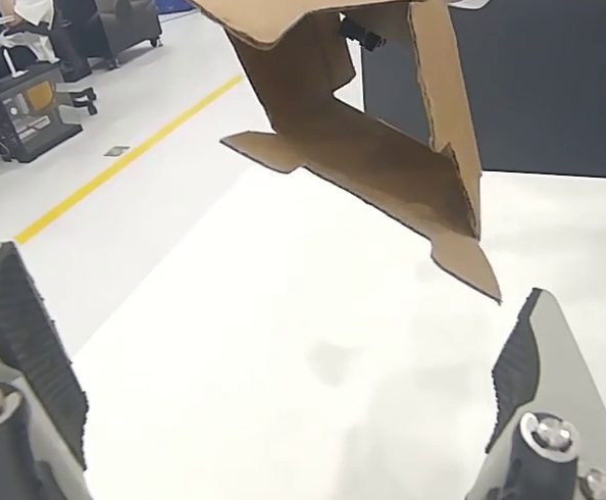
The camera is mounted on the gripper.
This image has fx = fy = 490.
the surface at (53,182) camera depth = 2.47 metres
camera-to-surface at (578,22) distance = 1.02 metres
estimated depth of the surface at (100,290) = 1.68 metres
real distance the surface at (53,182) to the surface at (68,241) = 0.67 metres
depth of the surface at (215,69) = 3.69 metres
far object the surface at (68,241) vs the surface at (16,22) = The surface at (16,22)
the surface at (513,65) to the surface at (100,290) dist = 1.43 metres
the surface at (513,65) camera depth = 1.11 metres
